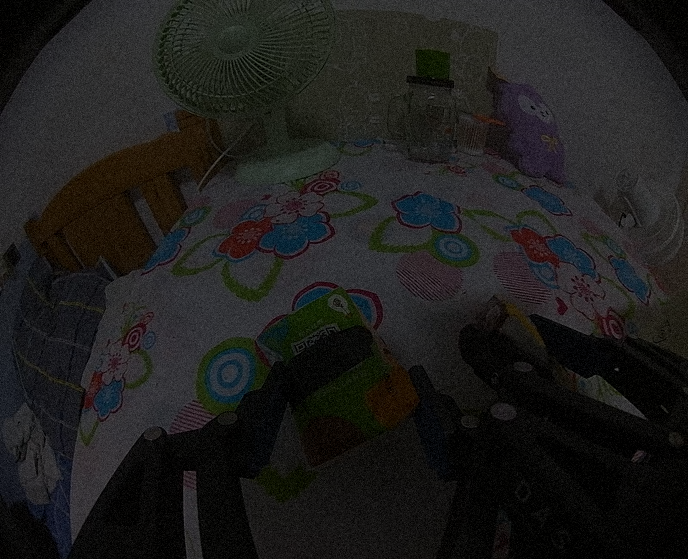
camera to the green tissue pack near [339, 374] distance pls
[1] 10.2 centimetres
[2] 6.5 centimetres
1
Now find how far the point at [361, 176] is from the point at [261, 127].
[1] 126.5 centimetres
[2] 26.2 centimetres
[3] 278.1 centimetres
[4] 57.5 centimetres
2
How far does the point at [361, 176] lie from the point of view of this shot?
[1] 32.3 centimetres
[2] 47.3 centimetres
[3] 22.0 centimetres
1
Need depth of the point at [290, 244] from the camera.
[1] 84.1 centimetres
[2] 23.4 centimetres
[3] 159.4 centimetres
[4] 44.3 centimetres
2
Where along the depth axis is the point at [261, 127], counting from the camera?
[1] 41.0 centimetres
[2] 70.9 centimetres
1
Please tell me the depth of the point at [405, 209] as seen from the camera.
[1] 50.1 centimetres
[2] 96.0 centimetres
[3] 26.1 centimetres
3
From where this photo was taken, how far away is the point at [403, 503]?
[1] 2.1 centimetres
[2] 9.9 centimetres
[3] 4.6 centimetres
2
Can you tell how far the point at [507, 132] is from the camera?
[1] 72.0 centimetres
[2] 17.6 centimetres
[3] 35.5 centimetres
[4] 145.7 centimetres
3
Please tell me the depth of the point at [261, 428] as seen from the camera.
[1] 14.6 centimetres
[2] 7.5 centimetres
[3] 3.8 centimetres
2
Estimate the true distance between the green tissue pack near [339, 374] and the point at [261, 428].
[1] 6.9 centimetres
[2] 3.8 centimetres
2
